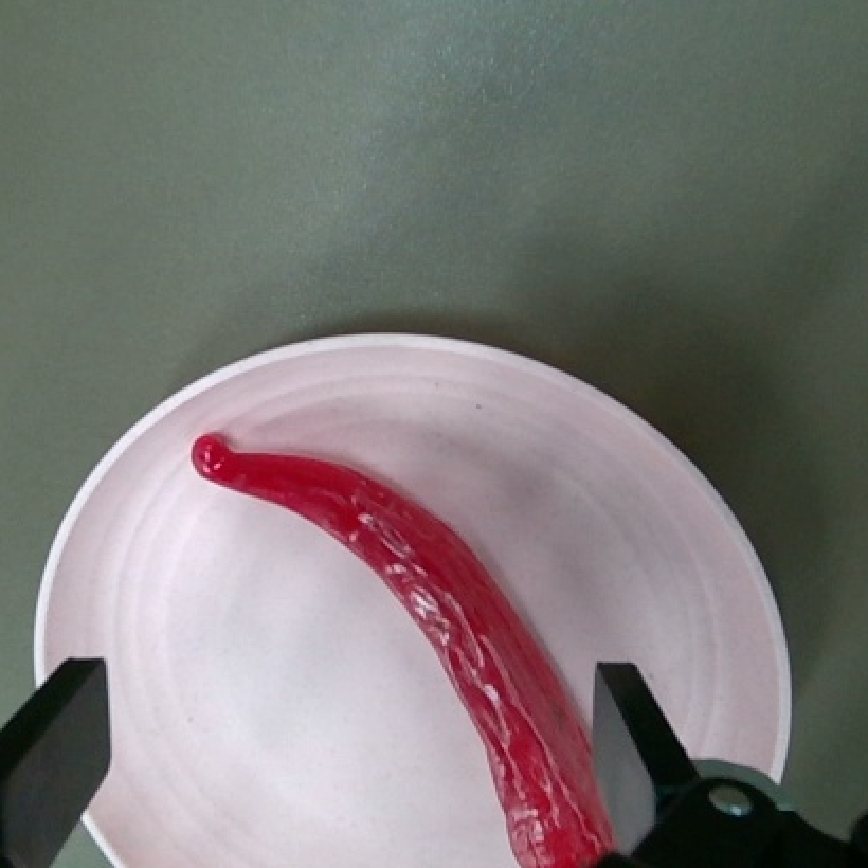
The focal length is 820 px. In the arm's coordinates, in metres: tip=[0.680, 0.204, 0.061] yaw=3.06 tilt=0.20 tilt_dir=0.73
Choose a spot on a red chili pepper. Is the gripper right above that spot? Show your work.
Red chili pepper: pixel (422, 593)
Where the gripper would land: (392, 568)
Offset right in the image ≈ 0.007 m
Offset up in the image ≈ -0.005 m
Image right, in the arm's axes = (cos(yaw), sin(yaw)) = (cos(3.06), sin(3.06)) = (-0.997, 0.082)
Image up, in the arm's axes = (-sin(yaw), cos(yaw)) = (-0.082, -0.997)
Move = offset right × image right + offset up × image up = 0.007 × (-0.997, 0.082) + (-0.005) × (-0.082, -0.997) = (-0.007, 0.006) m
Goal = tip + move = (0.680, 0.204) + (-0.007, 0.006) = (0.673, 0.210) m
Distance to move = √((-0.007)² + 0.006²) = 0.009 m
Lined up (within 0.02 m)? 0.009 < 0.02, so yes
